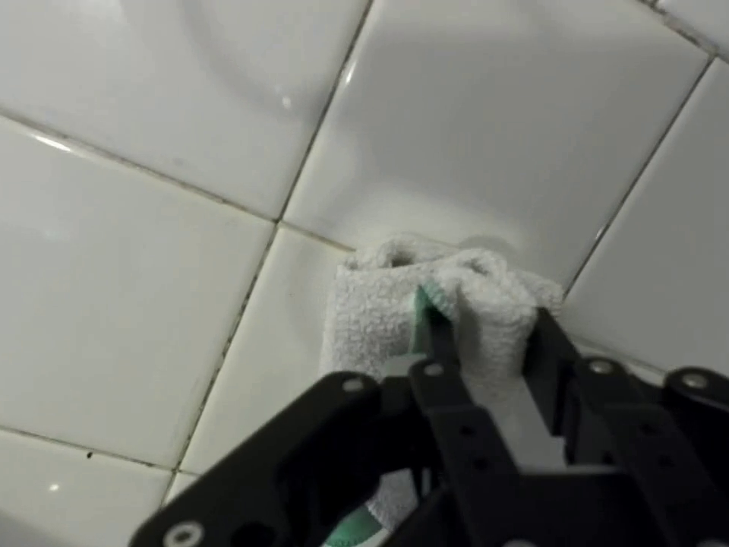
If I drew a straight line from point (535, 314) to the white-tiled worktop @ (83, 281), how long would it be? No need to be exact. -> around 6 inches
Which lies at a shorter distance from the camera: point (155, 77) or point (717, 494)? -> point (717, 494)
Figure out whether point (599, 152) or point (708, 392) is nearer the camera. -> point (708, 392)
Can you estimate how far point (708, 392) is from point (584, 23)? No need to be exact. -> around 5 inches
